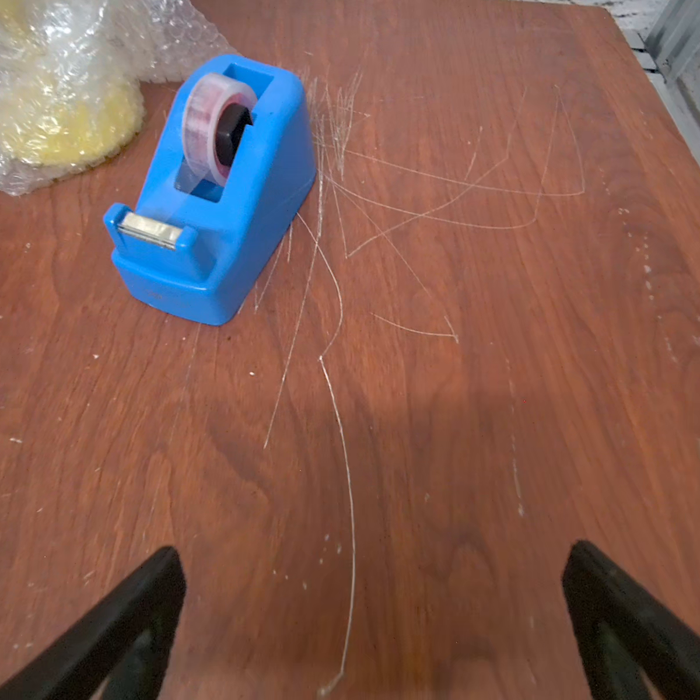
Check the length of the blue tape dispenser at <230, 176>.
118 mm
